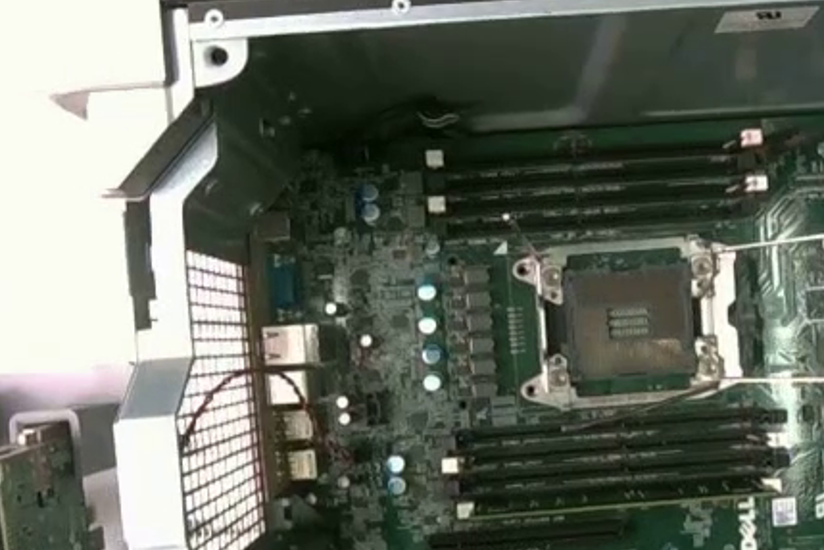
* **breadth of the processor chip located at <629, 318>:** 5.9 cm
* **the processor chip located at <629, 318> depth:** 35.0 cm
